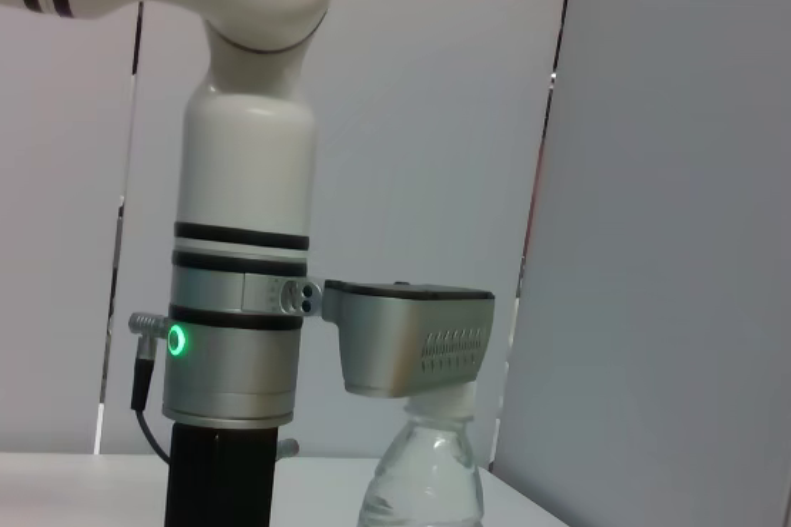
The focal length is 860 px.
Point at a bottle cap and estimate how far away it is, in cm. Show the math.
Position in the image: (452, 402)
Opposite edges: (409, 400), (473, 400)
Size in the image = 473 - 409 = 64 px
Real size ≈ 3.0 cm
Distance = focal length * real size / size in the image = 860 * 3.0 / 64 = 40.3 cm
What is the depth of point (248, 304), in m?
0.344
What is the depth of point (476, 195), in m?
0.890
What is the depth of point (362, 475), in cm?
83.7
